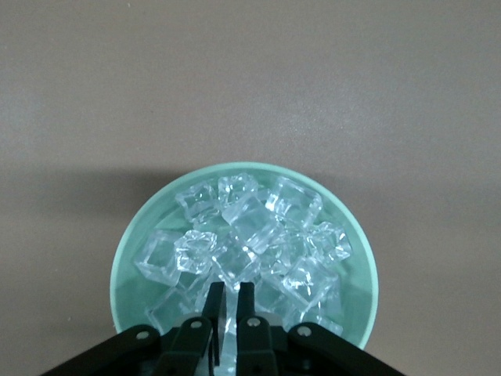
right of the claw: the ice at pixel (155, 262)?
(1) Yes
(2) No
2
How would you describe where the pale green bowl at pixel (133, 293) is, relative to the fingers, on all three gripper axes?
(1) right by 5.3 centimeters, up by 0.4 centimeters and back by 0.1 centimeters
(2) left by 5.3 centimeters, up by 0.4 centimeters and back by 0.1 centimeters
2
